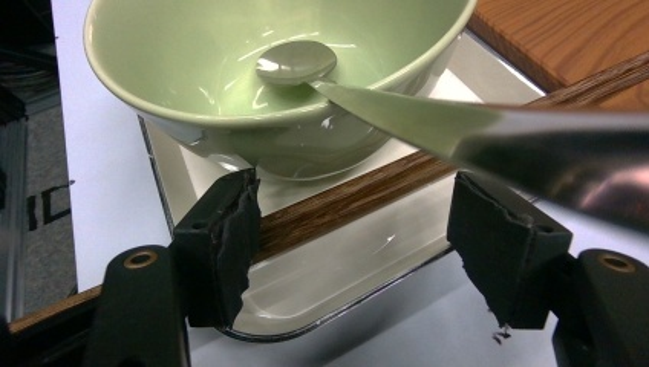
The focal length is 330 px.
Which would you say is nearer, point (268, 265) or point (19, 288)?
point (268, 265)

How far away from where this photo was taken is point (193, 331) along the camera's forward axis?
0.381ft

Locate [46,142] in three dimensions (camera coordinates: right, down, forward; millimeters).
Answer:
(-854, -127, 1012)

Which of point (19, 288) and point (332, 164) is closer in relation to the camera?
point (332, 164)

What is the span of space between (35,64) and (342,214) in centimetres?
130.6

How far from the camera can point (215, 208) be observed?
0.238ft

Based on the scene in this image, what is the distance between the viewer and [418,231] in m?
0.125

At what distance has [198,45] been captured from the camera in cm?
14.3

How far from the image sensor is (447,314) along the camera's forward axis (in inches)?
4.40

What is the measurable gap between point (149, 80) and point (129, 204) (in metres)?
0.061

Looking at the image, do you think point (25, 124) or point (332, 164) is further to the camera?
point (25, 124)

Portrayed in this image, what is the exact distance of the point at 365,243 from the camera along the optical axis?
0.409 feet

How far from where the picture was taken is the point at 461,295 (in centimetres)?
11.4

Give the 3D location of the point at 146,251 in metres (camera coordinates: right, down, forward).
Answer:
(-0.036, 0.014, 0.066)

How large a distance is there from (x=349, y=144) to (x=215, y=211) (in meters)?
0.042

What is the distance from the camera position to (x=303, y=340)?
11.2cm

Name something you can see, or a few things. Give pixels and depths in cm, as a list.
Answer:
- chopsticks (337, 207): 11.0 cm
